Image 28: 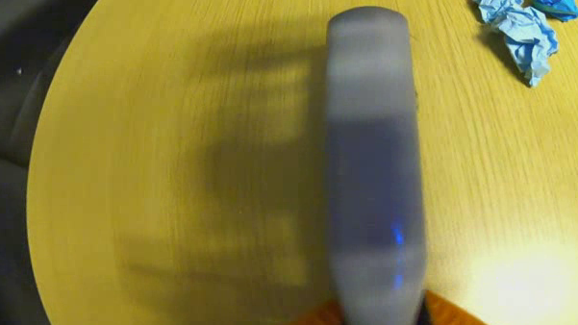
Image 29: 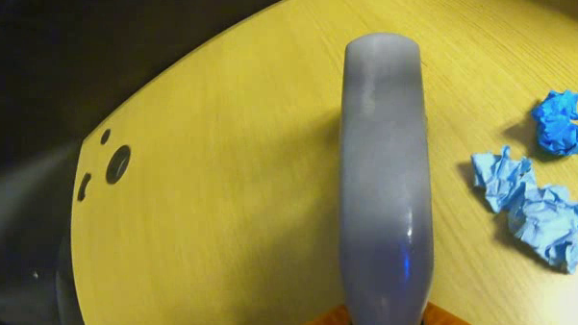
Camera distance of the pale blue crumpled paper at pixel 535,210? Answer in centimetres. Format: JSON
{"value_cm": 11.7}
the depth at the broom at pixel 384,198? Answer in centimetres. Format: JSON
{"value_cm": 10.0}
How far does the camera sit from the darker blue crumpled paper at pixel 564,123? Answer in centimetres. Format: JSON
{"value_cm": 12.4}
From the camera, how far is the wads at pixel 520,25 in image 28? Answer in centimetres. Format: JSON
{"value_cm": 12.8}
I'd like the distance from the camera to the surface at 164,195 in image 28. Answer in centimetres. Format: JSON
{"value_cm": 18.6}
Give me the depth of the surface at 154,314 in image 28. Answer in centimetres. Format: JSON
{"value_cm": 17.6}
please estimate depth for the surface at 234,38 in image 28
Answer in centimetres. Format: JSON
{"value_cm": 19.7}
